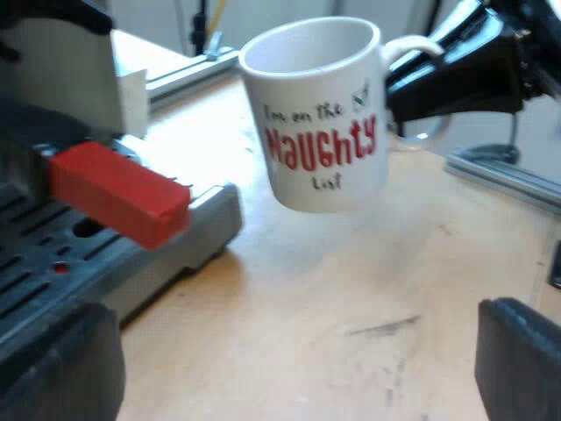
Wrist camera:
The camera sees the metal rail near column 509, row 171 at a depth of 601mm.
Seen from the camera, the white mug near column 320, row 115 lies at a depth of 288mm.
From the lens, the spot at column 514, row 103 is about 302mm away.
